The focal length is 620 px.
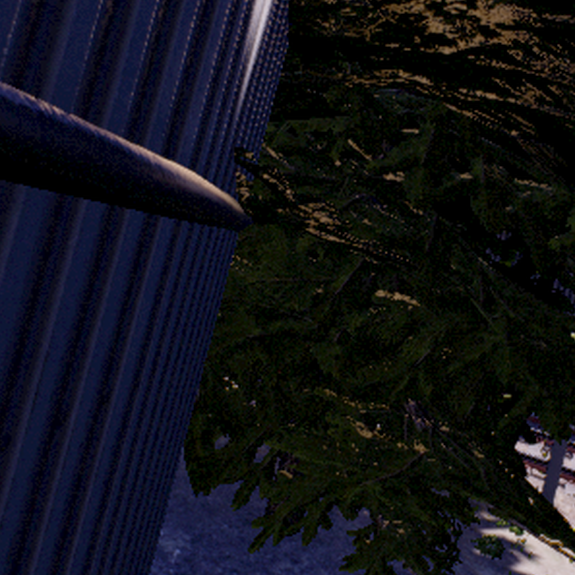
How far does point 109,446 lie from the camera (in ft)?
5.43

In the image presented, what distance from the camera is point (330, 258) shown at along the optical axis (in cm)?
455

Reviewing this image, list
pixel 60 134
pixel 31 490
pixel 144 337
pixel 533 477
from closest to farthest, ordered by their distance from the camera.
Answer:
pixel 60 134 → pixel 31 490 → pixel 144 337 → pixel 533 477

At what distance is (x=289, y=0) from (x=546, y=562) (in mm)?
6493

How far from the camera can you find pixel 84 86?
1097mm

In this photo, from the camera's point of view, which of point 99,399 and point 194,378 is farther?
point 194,378

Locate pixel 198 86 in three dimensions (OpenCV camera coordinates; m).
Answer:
(-0.20, -0.49, 1.55)

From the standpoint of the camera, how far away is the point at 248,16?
1.85 m

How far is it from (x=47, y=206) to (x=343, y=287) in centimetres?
319

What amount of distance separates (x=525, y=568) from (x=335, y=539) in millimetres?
2076

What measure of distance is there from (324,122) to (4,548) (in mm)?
4737

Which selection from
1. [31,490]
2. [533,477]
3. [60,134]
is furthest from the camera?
[533,477]

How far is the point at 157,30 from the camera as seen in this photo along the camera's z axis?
1.28 metres

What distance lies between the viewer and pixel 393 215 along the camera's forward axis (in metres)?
5.08

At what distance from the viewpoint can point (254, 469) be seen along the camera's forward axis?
17.0ft

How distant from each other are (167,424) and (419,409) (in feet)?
4.69

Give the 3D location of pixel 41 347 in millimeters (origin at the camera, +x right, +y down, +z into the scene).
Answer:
(-421, 102, 1216)

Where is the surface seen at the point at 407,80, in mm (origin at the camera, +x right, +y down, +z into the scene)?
(762, -1298, 3728)

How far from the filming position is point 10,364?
114 centimetres

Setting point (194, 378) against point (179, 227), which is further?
point (194, 378)

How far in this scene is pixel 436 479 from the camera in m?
2.70

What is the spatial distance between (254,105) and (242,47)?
22.8 inches

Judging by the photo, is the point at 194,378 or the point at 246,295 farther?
the point at 246,295
